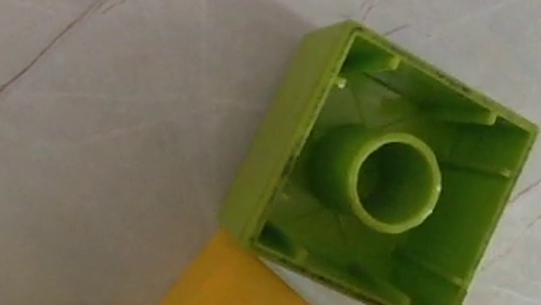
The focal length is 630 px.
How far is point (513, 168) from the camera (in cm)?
8.5
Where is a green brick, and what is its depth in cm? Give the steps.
Location: (375, 181)
Opposite edges: (266, 118), (492, 229)
Span in the image = √((492 − 266)² + (229 − 118)²) = 252 px
Physical span ≈ 3.5 cm
Distance = focal length × physical span / span in the image = 630 × 3.5 / 252 = 8.8 cm
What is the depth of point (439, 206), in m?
0.093
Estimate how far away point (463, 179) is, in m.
0.091
